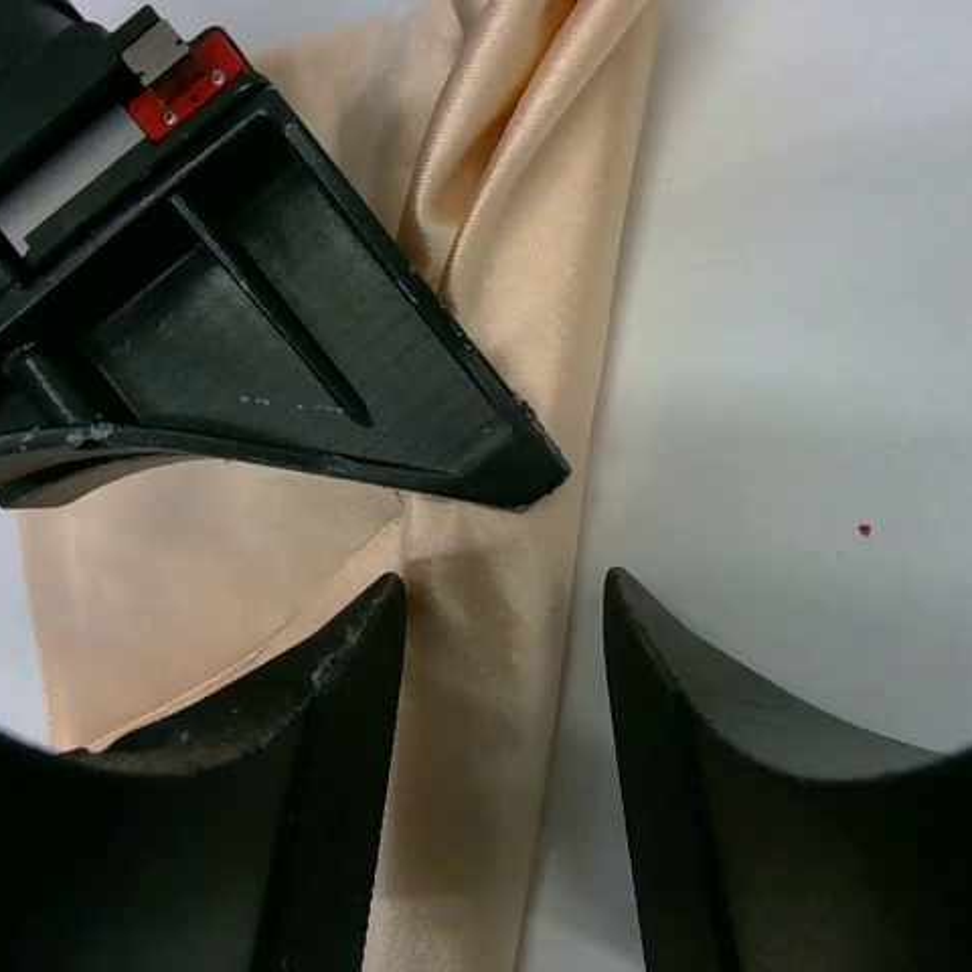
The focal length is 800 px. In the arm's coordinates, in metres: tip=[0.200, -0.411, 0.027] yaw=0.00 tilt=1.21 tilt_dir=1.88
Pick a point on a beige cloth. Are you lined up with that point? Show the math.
Beige cloth: at (480, 120)
Where the gripper would land, going straight down: (524, 591)
Offset right in the picture ≈ 0.009 m (as if seen from straight overhead; perspective puts the point's pixel left of the landing spot)
Offset up in the picture ≈ 0.087 m
Picture right, in the arm's axes = (cos(yaw), sin(yaw)) = (cos(0.00), sin(0.00)) = (1.000, 0.000)
Picture up, in the arm's axes = (-sin(yaw), cos(yaw)) = (0.000, 1.000)
Move = offset right × picture right + offset up × picture up = 0.009 × (1.000, 0.000) + 0.087 × (0.000, 1.000) = (0.009, 0.087) m
Goal = tip + move = (0.200, -0.411) + (0.009, 0.087) = (0.209, -0.324) m
Length of the move = √(0.009² + 0.087²) = 0.087 m
Lined up (within 0.02 m)? 0.087 ≥ 0.02, so no
